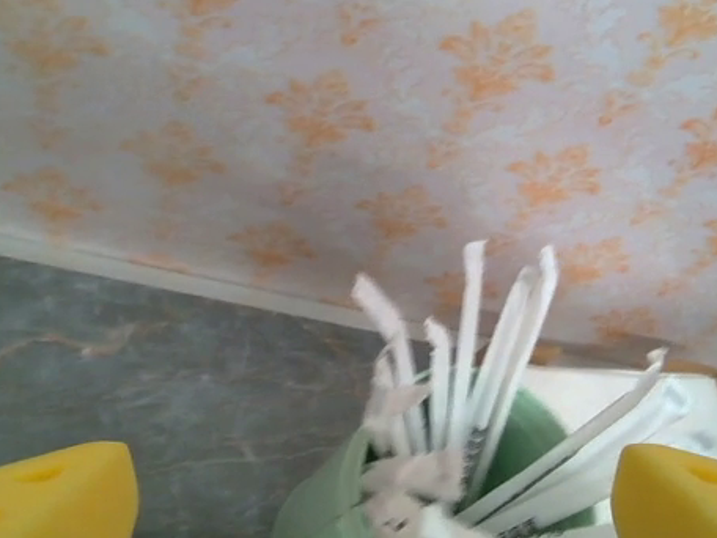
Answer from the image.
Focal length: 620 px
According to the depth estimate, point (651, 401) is 9.4 in from the camera.
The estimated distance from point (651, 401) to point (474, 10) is 7.2 in.
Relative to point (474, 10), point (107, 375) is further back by 4.0 in.
